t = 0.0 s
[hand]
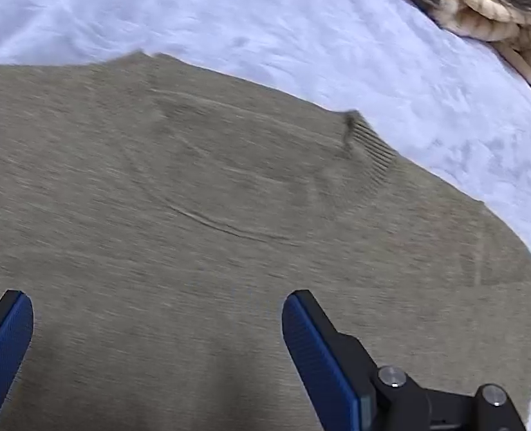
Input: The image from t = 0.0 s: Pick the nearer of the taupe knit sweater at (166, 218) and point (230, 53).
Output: The taupe knit sweater at (166, 218).
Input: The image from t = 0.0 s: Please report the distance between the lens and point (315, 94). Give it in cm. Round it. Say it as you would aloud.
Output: Twenty-four centimetres.
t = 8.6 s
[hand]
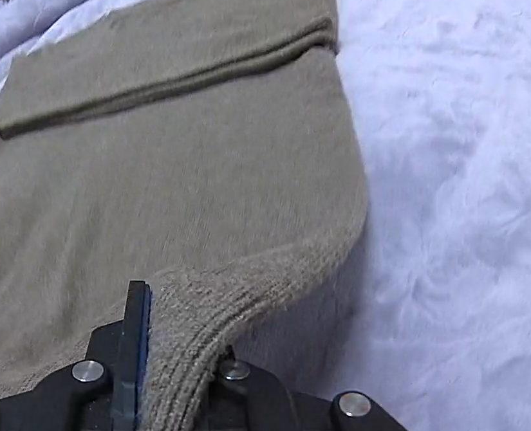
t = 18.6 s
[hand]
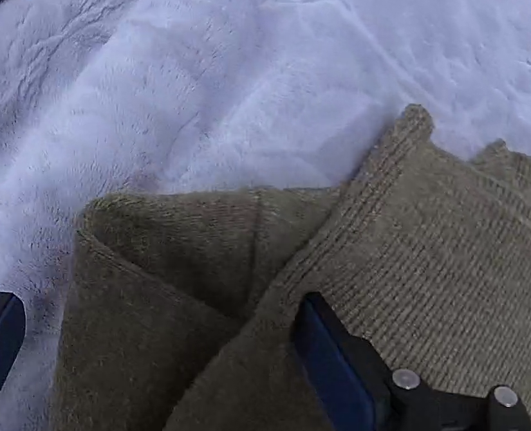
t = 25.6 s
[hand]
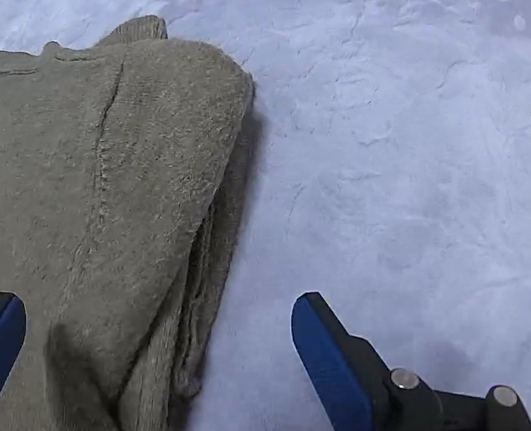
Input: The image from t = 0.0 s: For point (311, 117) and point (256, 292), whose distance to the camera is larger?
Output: Point (311, 117).
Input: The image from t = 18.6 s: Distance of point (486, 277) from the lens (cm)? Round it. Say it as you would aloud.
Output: Twelve centimetres.
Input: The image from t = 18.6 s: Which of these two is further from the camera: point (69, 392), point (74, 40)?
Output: Point (74, 40).
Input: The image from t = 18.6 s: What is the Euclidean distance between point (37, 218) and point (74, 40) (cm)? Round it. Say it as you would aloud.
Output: Seven centimetres.
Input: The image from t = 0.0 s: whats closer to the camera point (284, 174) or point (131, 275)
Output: Point (131, 275).
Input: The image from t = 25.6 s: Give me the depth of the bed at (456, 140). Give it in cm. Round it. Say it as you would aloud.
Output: Seventeen centimetres.
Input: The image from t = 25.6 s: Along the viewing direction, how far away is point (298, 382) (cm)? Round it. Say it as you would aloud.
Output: Fourteen centimetres.
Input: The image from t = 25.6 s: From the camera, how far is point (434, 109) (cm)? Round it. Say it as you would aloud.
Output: Seventeen centimetres.
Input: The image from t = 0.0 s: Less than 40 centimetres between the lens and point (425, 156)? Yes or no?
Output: Yes.
